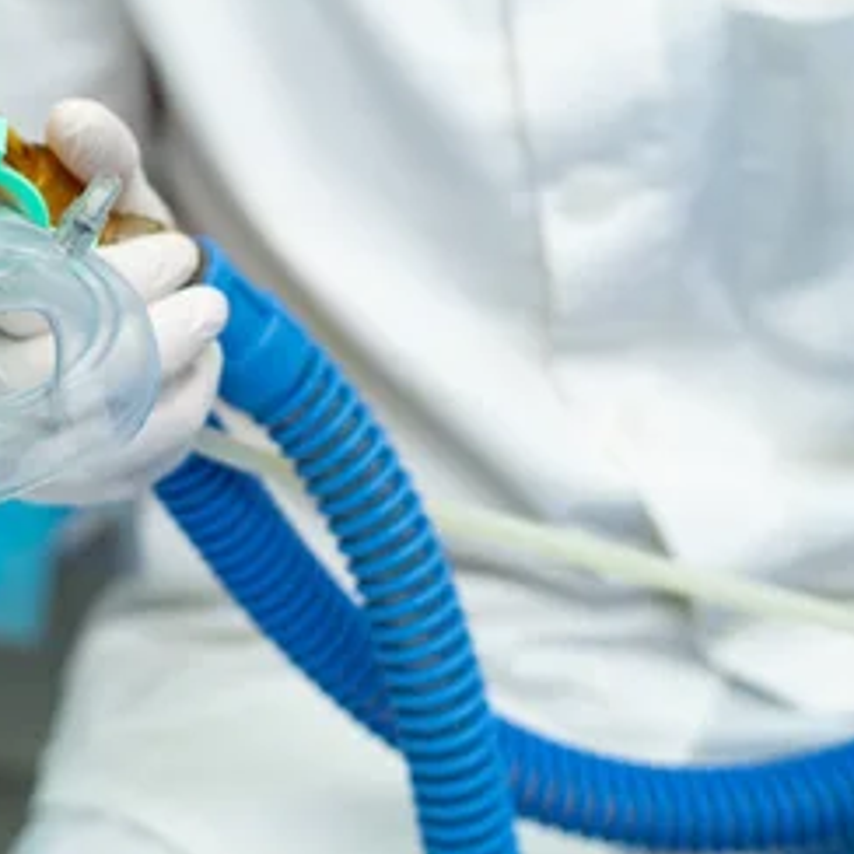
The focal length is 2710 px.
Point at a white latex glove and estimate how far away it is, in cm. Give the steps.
Position in the image: (166, 309)
Edges: (106, 502), (117, 117)
Apparent size = √((117 - 106)² + (502 - 117)²) = 385 px
Actual size ≈ 11.4 cm
Distance = focal length × actual size / apparent size = 2710 × 11.4 / 385 = 80.2 cm
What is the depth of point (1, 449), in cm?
76.0
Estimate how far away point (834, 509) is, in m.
0.99
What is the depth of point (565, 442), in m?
0.99
